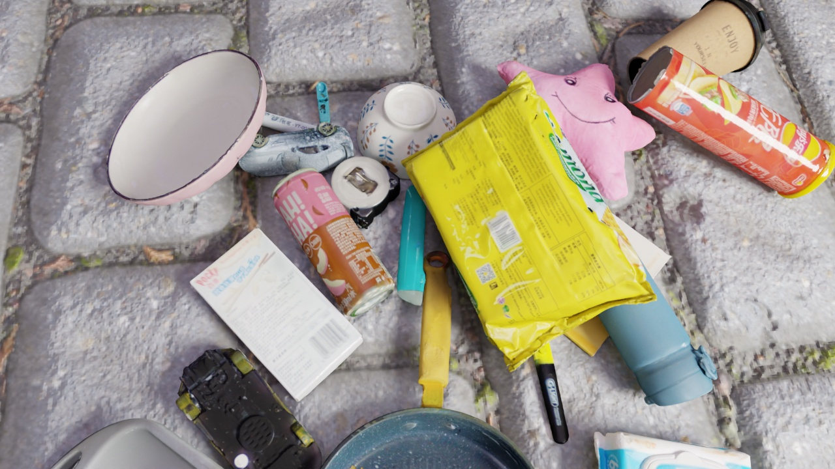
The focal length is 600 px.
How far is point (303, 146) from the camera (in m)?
0.62
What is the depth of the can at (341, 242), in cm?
58.9
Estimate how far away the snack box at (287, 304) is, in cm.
57.9
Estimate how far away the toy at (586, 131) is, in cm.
66.5
